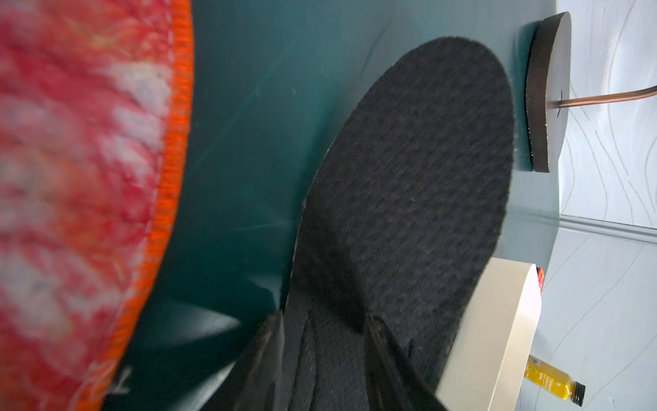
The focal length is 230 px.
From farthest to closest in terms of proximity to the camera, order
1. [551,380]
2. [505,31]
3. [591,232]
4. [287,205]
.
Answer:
[591,232] → [551,380] → [505,31] → [287,205]

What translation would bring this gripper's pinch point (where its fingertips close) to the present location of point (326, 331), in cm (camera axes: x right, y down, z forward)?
(0.0, 0.2, 0.4)

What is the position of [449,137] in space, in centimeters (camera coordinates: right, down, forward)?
(4.5, -2.1, 8.3)

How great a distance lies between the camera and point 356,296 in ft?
0.312

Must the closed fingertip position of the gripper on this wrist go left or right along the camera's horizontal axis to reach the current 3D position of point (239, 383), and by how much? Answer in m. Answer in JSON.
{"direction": "left", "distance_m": 0.023}

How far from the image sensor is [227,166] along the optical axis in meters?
0.072

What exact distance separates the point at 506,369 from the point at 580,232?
1.977 ft

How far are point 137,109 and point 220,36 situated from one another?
3.1cm

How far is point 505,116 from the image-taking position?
0.262ft

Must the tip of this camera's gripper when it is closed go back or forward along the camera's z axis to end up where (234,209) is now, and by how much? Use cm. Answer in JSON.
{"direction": "back", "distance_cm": 1.9}

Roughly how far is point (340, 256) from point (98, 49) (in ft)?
0.285

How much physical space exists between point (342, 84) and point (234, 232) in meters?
0.069

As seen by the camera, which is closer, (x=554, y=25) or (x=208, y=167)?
(x=208, y=167)

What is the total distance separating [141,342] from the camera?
0.213ft

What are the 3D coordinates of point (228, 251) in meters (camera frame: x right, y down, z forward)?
(-0.032, 0.016, 0.077)

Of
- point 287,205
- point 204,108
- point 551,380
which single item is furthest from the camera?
point 551,380

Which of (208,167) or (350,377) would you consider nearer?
(208,167)

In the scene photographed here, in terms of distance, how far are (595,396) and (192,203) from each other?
3.000ft

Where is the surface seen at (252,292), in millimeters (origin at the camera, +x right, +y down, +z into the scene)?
(-27, 32, 85)

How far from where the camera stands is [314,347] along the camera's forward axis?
10.0 centimetres

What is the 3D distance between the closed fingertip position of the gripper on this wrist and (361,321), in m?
0.015

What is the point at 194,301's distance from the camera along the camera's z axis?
72mm

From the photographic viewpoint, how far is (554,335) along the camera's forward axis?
0.602m

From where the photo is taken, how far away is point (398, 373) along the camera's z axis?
0.064m

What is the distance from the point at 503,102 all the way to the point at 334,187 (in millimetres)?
65

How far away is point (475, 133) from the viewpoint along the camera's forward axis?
0.081 m

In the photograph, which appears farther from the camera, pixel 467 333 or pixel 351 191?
pixel 467 333
